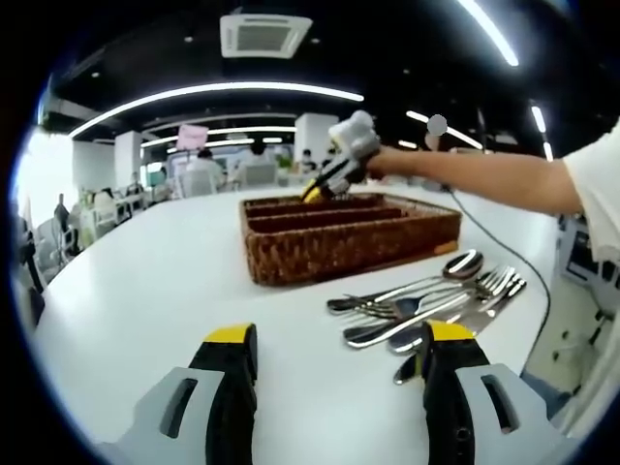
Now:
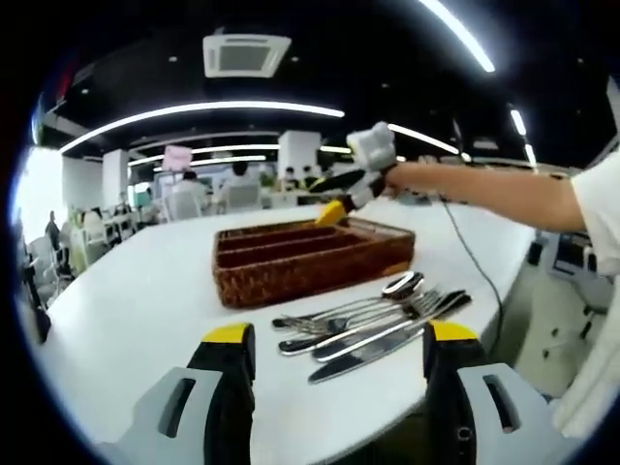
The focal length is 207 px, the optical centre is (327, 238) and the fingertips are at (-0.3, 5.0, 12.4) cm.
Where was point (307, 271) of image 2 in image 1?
[362, 242]
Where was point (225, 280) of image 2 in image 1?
[262, 249]
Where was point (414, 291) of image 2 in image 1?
[476, 271]
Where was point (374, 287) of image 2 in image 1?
[431, 265]
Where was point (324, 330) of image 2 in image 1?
[395, 313]
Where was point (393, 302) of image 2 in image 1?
[458, 283]
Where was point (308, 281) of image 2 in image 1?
[362, 254]
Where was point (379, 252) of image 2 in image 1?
[430, 227]
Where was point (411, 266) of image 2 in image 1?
[459, 247]
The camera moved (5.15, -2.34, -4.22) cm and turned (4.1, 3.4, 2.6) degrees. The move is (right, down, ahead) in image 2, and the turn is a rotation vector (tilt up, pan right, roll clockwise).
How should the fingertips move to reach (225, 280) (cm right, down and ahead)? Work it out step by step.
In image 1: (262, 249)
Lens distortion: too large to triangulate
Depth: about 21.3 cm
Right of the camera: about -11.8 cm
Down from the camera: about 4.8 cm
From the fingertips = (right, down, depth) - fingertips = (-11.8, 4.8, 21.3) - (-0.3, 5.0, 12.4) = (-11.5, -0.2, 8.9) cm
Between the fingers? no
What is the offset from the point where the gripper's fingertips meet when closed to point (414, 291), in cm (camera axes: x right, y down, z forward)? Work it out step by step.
In image 1: (476, 271)
Lens distortion: too large to triangulate
Depth: about 24.1 cm
Right of the camera: about 11.0 cm
Down from the camera: about 6.6 cm
From the fingertips = (right, down, depth) - fingertips = (11.0, 6.6, 24.1) - (-0.3, 5.0, 12.4) = (11.3, 1.6, 11.7) cm
Between the fingers? no
